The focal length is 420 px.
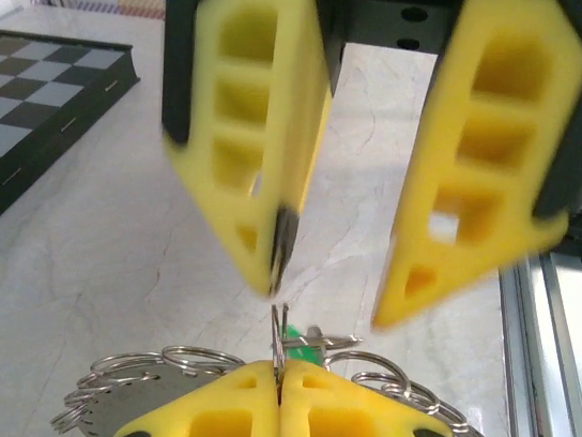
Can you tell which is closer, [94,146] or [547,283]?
[547,283]

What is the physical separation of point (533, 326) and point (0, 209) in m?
0.41

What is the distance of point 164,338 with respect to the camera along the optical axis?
0.26m

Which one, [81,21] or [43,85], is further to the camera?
[81,21]

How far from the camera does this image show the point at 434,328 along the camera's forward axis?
0.27 m

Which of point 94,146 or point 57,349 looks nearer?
point 57,349

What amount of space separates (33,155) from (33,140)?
0.043ft

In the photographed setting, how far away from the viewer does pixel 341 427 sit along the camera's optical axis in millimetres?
73

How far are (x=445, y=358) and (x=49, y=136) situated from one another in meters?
0.37

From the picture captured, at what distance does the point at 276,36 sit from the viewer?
72 millimetres

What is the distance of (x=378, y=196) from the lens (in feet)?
1.20

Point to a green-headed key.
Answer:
(311, 346)

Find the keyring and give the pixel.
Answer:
(122, 413)

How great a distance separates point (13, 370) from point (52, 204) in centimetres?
15.0

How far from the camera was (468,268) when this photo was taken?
0.07 m

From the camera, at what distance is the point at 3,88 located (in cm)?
40.2

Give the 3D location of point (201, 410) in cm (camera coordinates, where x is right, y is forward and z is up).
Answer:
(-1.5, 7.0, -3.3)

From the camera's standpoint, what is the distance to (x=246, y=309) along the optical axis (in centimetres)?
28.1

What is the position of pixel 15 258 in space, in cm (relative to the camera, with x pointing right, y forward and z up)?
(-20.6, 30.4, -3.0)
